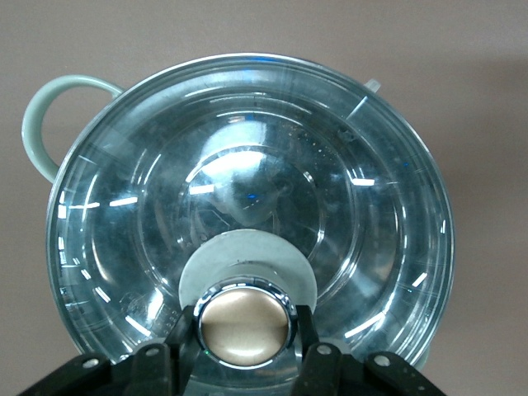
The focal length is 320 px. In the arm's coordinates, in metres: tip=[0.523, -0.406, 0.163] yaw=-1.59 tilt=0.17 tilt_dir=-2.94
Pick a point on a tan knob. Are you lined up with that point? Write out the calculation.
Tan knob: pixel (245, 330)
Where the gripper would land: (246, 322)
Offset right in the picture ≈ 0.000 m
Offset up in the picture ≈ 0.012 m, after correcting for the viewing angle (in raw pixels, the point is below the landing spot)
Picture right, in the arm's axes = (cos(yaw), sin(yaw)) = (cos(-1.59), sin(-1.59)) = (-0.019, -1.000)
Picture up, in the arm's axes = (-sin(yaw), cos(yaw)) = (1.000, -0.019)
Move = offset right × picture right + offset up × picture up = 0.000 × (-0.019, -1.000) + 0.012 × (1.000, -0.019) = (0.012, 0.000) m
Target = tip + move = (0.523, -0.406) + (0.012, 0.000) = (0.535, -0.406) m
Distance to move = √(0.012² + 0.000²) = 0.012 m
Lined up (within 0.02 m)? 0.012 < 0.02, so yes
